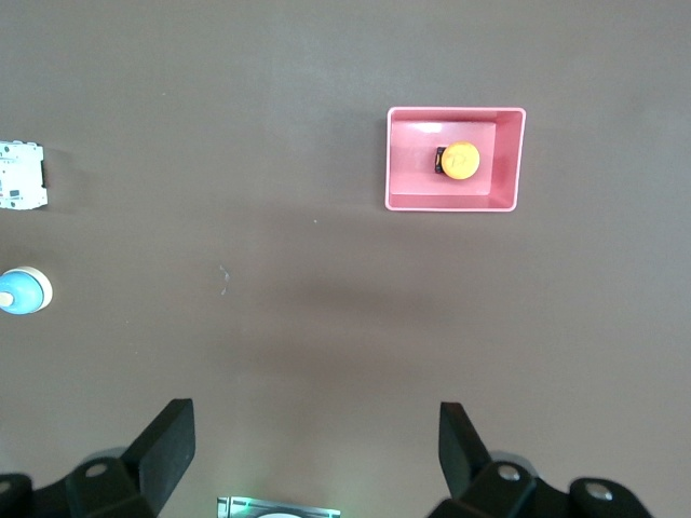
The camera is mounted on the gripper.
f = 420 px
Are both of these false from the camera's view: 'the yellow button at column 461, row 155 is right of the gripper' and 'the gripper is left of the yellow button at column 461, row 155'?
no
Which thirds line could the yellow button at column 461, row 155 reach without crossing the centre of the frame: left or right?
right
